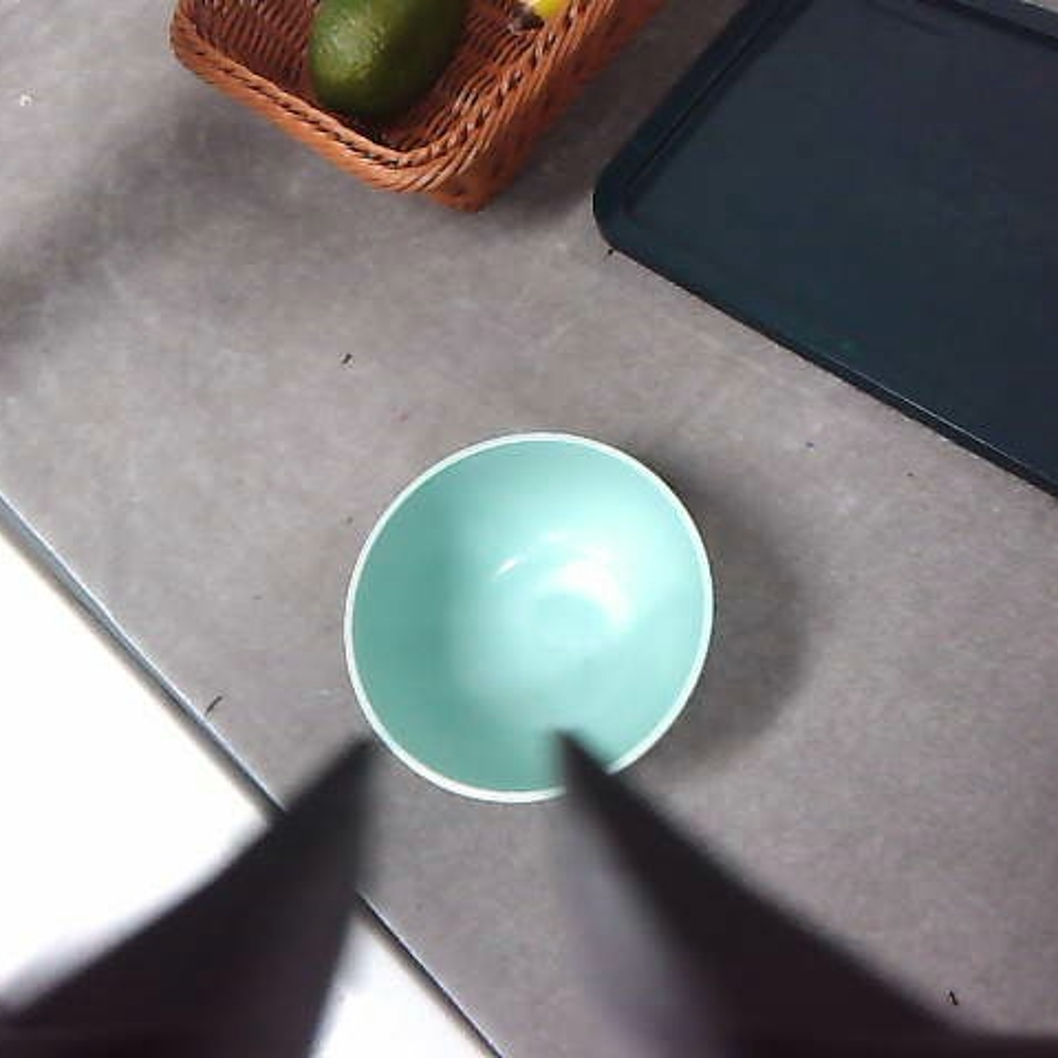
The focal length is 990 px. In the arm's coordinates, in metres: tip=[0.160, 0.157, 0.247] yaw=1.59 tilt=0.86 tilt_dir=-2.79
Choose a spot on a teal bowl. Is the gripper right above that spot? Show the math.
Teal bowl: pixel (527, 600)
Spot straight below the gripper: (712, 900)
Error right in the image ~ -0.055 m
Error up in the image ~ 0.103 m
Image right, in the arm's axes = (cos(yaw), sin(yaw)) = (cos(1.59), sin(1.59)) = (-0.019, 1.000)
Image up, in the arm's axes = (-sin(yaw), cos(yaw)) = (-1.000, -0.019)
Move = error right * image right + error up * image up = -0.055 * (-0.019, 1.000) + 0.103 * (-1.000, -0.019) = (-0.102, -0.057) m
New position = tip + move = (0.160, 0.157) + (-0.102, -0.057) = (0.058, 0.100) m
Length of the move = sqrt((-0.102)**2 + (-0.057)**2) = 0.117 m
Lined up (within 0.02 m)? 0.117 >= 0.02, so no
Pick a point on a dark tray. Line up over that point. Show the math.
Dark tray: pixel (900, 186)
Spot straight below the gripper: (712, 900)
Error right in the image ~ 0.095 m
Error up in the image ~ 0.249 m
Image right, in the arm's axes = (cos(yaw), sin(yaw)) = (cos(1.59), sin(1.59)) = (-0.019, 1.000)
Image up, in the arm's axes = (-sin(yaw), cos(yaw)) = (-1.000, -0.019)
Move = error right * image right + error up * image up = 0.095 * (-0.019, 1.000) + 0.249 * (-1.000, -0.019) = (-0.251, 0.090) m
New position = tip + move = (0.160, 0.157) + (-0.251, 0.090) = (-0.091, 0.247) m
Length of the move = sqrt((-0.251)**2 + 0.090**2) = 0.267 m
Lined up before the move (within 0.02 m)? 0.267 >= 0.02, so no
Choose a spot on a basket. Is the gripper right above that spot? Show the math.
Basket: pixel (459, 144)
Spot straight below the gripper: (712, 900)
Error right in the image ~ -0.059 m
Error up in the image ~ 0.265 m
Image right, in the arm's axes = (cos(yaw), sin(yaw)) = (cos(1.59), sin(1.59)) = (-0.019, 1.000)
Image up, in the arm's axes = (-sin(yaw), cos(yaw)) = (-1.000, -0.019)
Move = error right * image right + error up * image up = -0.059 * (-0.019, 1.000) + 0.265 * (-1.000, -0.019) = (-0.264, -0.064) m
New position = tip + move = (0.160, 0.157) + (-0.264, -0.064) = (-0.104, 0.093) m
Length of the move = sqrt((-0.264)**2 + (-0.064)**2) = 0.272 m
Lined up (within 0.02 m)? 0.272 >= 0.02, so no
